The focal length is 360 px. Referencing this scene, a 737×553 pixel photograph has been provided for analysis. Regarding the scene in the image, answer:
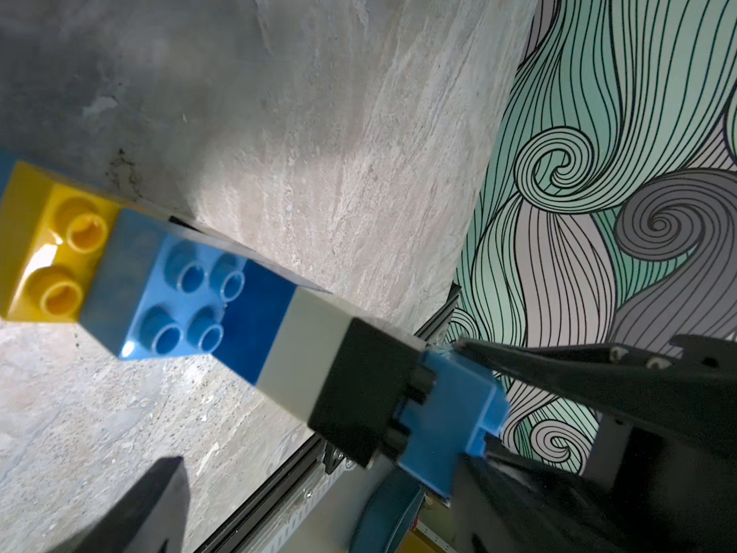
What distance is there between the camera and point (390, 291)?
408 millimetres

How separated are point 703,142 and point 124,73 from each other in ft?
2.149

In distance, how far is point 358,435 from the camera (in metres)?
0.103

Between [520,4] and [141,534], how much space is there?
1.749 ft

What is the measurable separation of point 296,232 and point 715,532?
0.206 m

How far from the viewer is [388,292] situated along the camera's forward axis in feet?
1.310

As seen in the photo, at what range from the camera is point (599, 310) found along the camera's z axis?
629 millimetres

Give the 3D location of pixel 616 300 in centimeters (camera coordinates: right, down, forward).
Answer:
(37.2, 3.3, 61.4)

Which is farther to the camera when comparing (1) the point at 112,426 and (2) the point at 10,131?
(1) the point at 112,426

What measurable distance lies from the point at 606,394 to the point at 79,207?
0.562 feet

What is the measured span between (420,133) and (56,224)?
0.296 m

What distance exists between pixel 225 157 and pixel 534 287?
0.613m

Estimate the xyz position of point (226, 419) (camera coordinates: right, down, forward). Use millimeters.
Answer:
(-95, 89, 230)

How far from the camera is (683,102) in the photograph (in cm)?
51.6

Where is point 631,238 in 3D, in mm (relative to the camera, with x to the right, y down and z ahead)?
(374, -52, 582)

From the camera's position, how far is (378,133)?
26.6 centimetres

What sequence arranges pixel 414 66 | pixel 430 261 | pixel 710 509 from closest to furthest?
pixel 710 509 < pixel 414 66 < pixel 430 261

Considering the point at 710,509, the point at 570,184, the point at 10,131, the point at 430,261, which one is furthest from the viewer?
the point at 570,184

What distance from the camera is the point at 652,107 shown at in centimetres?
52.9

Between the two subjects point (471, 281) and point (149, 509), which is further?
point (471, 281)

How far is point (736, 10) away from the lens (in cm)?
46.8

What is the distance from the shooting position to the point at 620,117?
54.5 centimetres

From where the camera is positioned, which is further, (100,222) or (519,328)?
(519,328)
